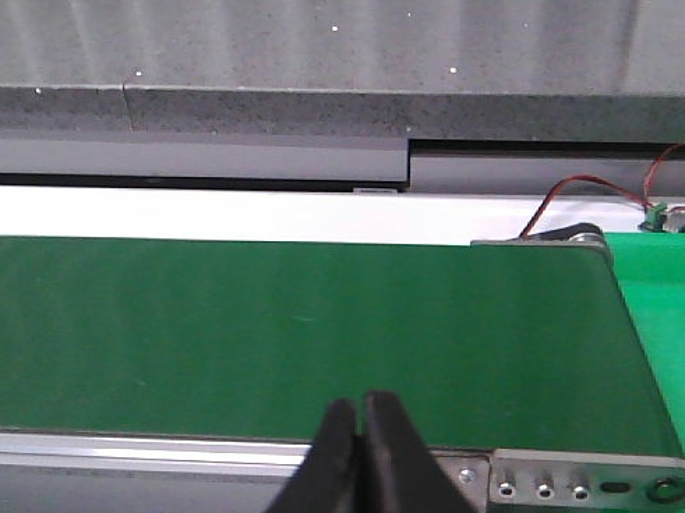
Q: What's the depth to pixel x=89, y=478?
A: 0.328 m.
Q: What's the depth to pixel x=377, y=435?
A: 0.096 m.
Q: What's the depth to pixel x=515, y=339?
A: 0.333 m.
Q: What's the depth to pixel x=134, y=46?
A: 0.632 m.
